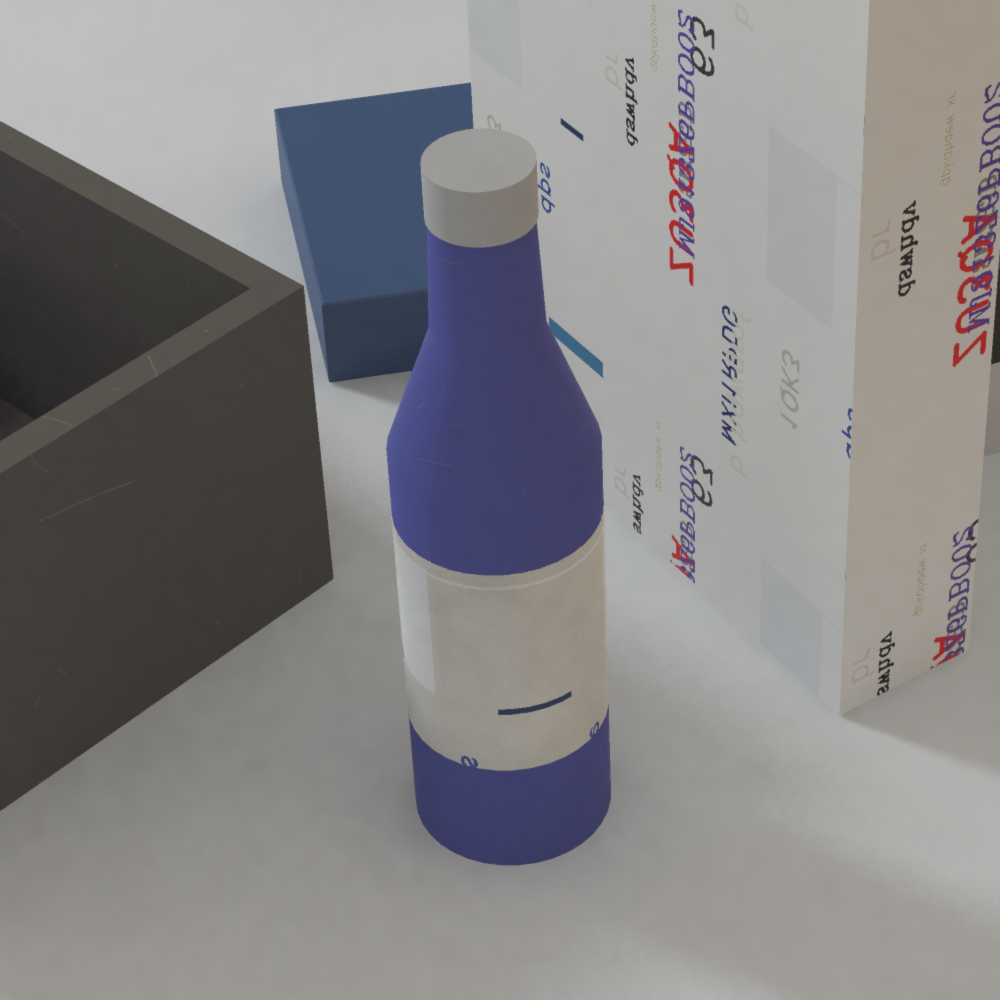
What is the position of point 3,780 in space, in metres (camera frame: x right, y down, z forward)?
(-0.152, 0.086, 0.921)

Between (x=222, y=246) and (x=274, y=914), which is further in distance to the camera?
(x=222, y=246)

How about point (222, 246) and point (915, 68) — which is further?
point (222, 246)

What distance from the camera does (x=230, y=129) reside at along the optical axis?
4.007ft

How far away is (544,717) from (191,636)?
14.9cm

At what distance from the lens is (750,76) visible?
84.3 centimetres

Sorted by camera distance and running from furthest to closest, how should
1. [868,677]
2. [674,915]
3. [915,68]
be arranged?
[868,677], [674,915], [915,68]

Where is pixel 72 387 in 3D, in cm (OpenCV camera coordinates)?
(-14.8, -3.9, 104.1)

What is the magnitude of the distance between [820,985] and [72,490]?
0.857 ft

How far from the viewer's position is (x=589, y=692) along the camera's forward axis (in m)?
0.871

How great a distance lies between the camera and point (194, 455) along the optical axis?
0.923 meters

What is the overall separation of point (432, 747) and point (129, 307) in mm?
199

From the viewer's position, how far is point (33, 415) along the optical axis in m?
1.072

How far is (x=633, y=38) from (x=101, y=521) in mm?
215

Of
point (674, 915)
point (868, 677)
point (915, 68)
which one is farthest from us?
point (868, 677)

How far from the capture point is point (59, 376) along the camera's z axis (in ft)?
3.424

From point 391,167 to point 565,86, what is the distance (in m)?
0.202

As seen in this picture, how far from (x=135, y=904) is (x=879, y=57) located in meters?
0.331

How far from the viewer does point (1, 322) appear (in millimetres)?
1054

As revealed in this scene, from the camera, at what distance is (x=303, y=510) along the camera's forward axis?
97.5cm

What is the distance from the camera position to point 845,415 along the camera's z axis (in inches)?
34.21

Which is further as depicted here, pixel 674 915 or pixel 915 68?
pixel 674 915

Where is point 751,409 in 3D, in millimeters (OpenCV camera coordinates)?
(77, -28, 915)
